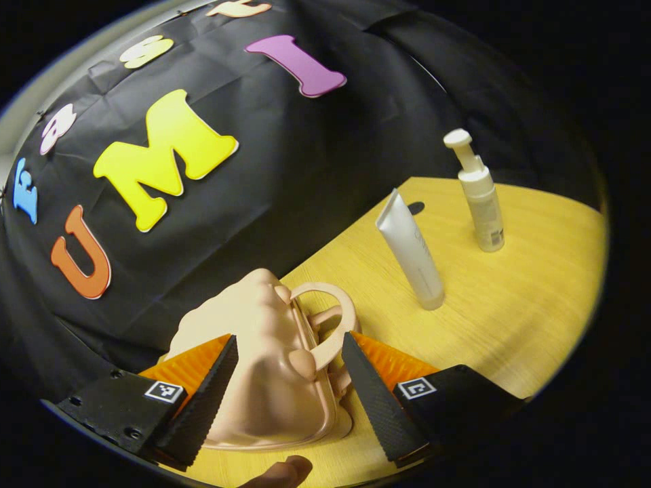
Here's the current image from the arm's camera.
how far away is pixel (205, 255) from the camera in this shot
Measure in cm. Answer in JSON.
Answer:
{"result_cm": 43.8}
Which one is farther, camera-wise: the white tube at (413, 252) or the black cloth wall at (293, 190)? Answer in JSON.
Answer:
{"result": "black cloth wall"}
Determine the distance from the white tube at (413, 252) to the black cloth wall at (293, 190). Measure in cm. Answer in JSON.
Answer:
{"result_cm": 33.4}
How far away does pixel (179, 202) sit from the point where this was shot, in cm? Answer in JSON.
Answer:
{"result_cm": 39.0}
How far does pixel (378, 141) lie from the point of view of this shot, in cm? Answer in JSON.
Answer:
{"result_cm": 46.2}
